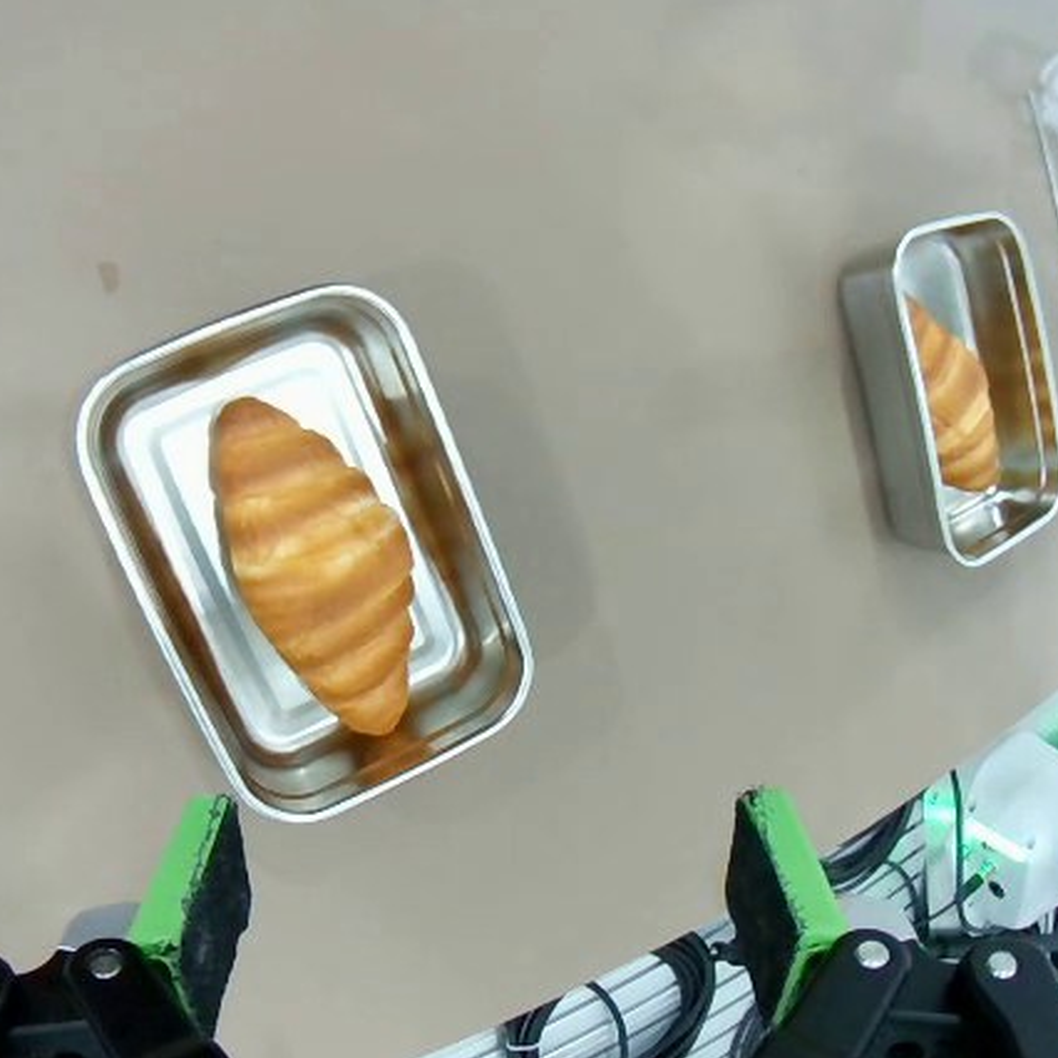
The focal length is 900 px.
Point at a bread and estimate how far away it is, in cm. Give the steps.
Pixel: (319, 552)
Endpoints: (214, 428), (409, 676)
Span in the image = √((409 − 214)² + (676 − 428)²) = 315 px
True span ≈ 12.6 cm
Distance = focal length × true span / span in the image = 900 × 12.6 / 315 = 36.0 cm
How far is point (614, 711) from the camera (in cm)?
43.3
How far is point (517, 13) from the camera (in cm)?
36.9
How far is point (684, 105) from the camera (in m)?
0.402
